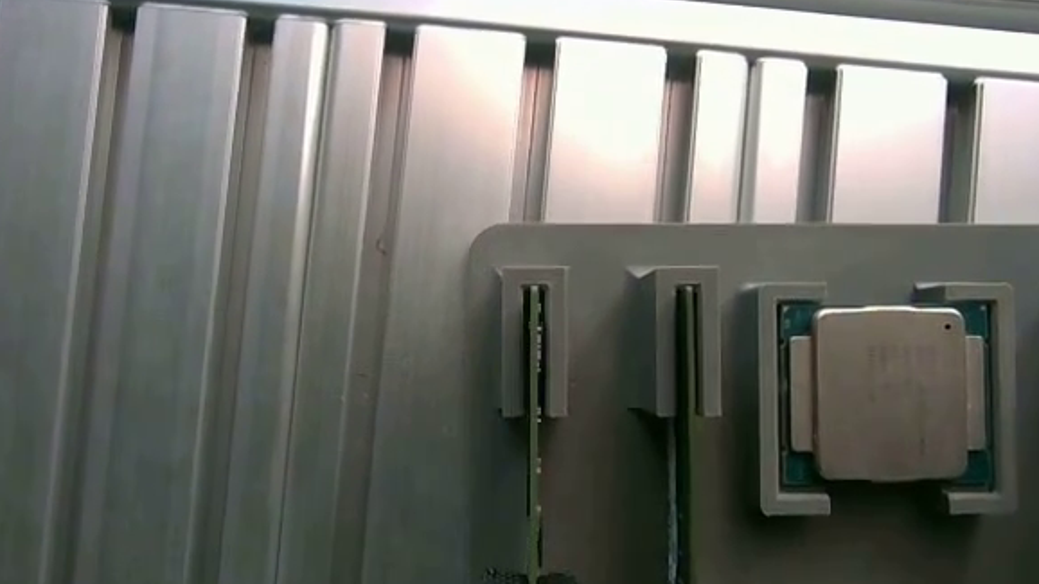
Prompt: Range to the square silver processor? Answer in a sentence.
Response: It's about 17.5cm away.

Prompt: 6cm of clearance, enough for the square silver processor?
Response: yes

